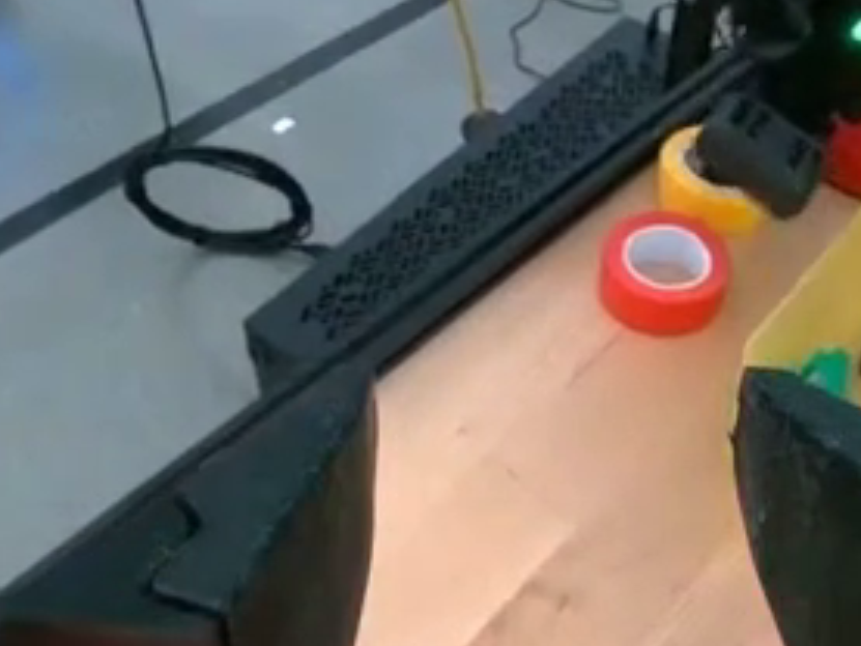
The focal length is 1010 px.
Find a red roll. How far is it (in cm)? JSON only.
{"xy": [666, 259], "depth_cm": 49.0}
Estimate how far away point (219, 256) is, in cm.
168.0
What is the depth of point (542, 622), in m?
0.380
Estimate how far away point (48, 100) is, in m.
1.978
